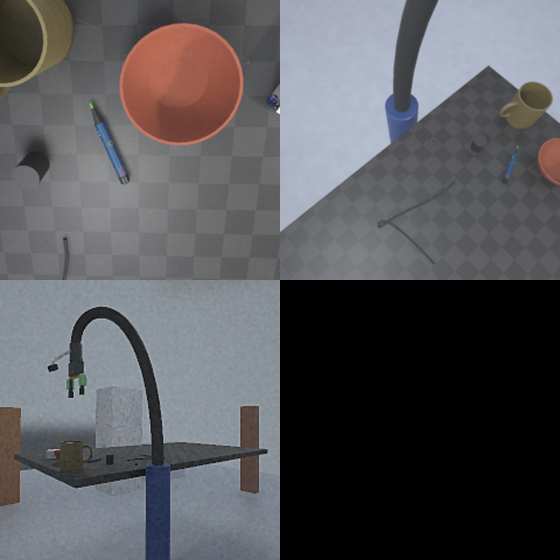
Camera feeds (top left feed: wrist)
Operator: I wonder if the bowl at pixel [181, 84] is further away from the camera than the spot at [45, 9]. (yes/no)
Robot: Yes.
Operator: Of the mug at pixel [11, 41] and the spot at [197, 235], which is a longer way from the camera?
Robot: The spot at [197, 235].
Operator: Please report the distance between the lens and the marker at pixel [110, 147].
Robot: 0.404 metres.
